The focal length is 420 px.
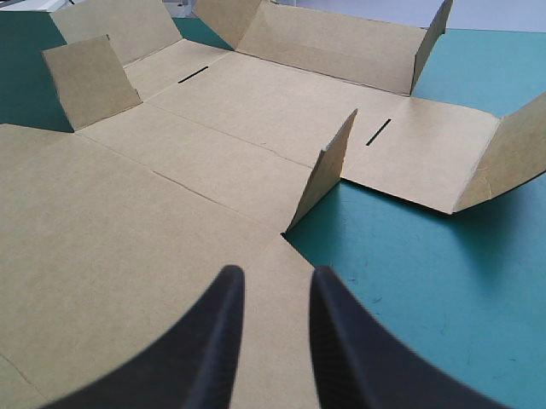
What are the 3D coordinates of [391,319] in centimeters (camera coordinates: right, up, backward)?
(8.2, -9.3, -29.0)

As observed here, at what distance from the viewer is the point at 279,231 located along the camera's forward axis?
0.355m

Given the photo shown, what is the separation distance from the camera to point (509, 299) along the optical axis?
299mm

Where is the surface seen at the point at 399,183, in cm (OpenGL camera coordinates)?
(12.0, 0.1, -39.6)

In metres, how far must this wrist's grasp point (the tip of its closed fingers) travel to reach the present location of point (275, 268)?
0.206

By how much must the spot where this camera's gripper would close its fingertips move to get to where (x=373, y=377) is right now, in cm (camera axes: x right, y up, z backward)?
(1.5, 0.1, 5.4)

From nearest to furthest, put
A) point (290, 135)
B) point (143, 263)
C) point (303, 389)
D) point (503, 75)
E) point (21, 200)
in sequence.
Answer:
point (303, 389), point (143, 263), point (21, 200), point (290, 135), point (503, 75)

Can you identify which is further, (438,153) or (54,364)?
(438,153)

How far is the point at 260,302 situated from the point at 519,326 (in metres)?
0.175

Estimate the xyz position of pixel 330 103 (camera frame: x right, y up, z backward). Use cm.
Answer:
(7.1, 9.8, -50.8)

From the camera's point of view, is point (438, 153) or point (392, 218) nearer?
point (392, 218)

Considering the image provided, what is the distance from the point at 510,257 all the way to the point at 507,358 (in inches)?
3.42

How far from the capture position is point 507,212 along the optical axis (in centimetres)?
36.3

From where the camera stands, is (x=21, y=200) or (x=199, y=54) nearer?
(x=21, y=200)

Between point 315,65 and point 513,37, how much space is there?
311 millimetres

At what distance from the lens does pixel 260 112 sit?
0.502 metres

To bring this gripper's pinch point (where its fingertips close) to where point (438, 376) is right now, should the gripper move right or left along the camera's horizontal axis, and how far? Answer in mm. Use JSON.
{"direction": "right", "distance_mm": 26}

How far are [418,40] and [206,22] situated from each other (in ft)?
0.970

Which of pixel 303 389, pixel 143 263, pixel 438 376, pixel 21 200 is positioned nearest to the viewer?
pixel 438 376

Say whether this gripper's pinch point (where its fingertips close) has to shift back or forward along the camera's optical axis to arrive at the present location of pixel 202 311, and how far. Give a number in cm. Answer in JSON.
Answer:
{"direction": "back", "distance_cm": 3.1}

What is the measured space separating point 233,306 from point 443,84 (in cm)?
51.5

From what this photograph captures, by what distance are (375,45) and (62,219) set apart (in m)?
0.412

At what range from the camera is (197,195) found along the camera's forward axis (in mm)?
392

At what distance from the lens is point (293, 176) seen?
0.409m

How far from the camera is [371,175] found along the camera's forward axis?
1.328 feet

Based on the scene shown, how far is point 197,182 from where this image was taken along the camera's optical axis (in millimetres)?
406

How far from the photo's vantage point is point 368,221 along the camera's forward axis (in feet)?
1.186
